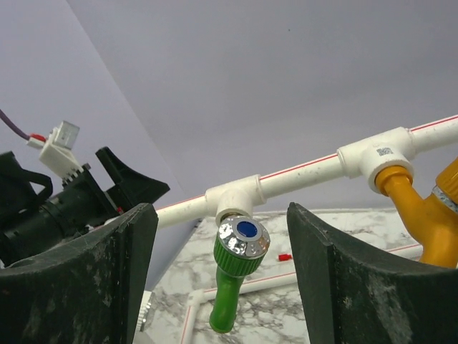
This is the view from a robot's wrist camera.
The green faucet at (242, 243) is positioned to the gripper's right.
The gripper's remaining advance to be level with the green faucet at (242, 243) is 7 millimeters.
